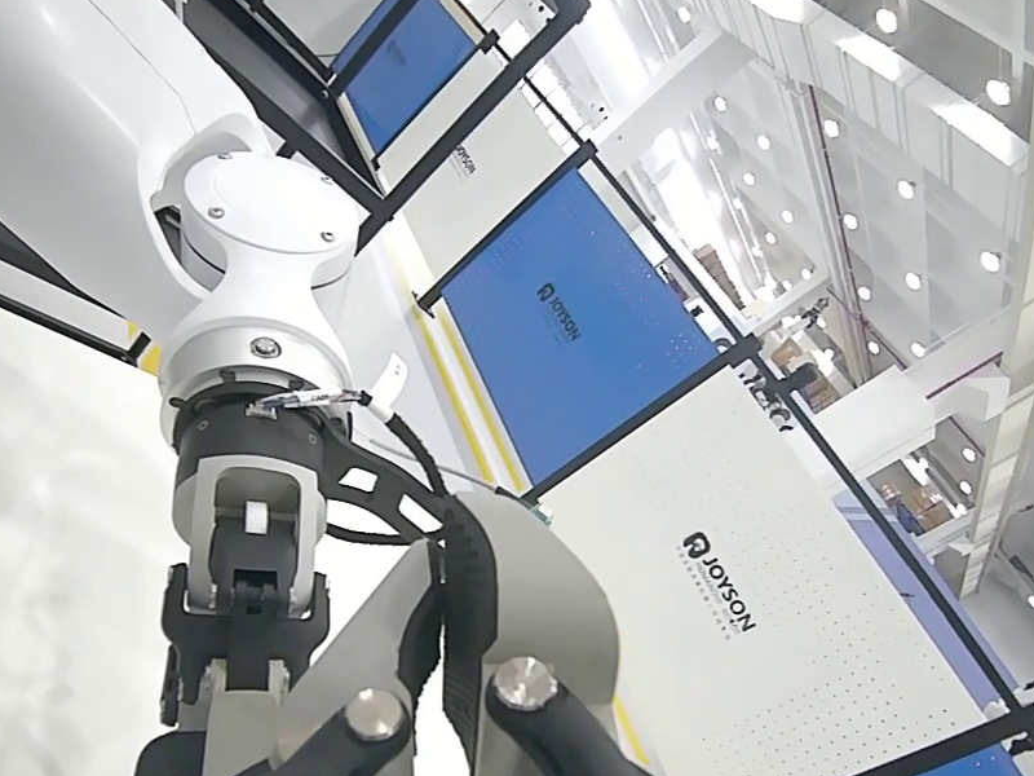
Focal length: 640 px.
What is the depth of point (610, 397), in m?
1.57
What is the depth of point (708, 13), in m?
3.21
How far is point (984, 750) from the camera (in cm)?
103.9
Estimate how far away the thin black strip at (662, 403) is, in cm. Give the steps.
True size ~ 62.2 cm
Endpoints: (533, 486), (761, 341)
Size in the image = sqrt((761 - 533)**2 + (486 - 341)**2) = 270 px
Depth = focal length * true size / size in the image = 640 * 62.2 / 270 = 147.4 cm
